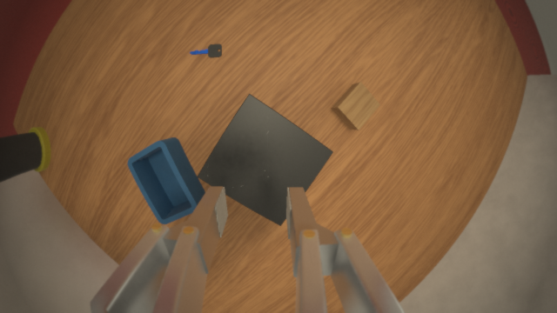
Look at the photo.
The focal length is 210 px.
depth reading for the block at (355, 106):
26.9 cm
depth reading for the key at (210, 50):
25.7 cm
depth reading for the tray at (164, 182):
28.0 cm
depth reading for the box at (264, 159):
22.2 cm
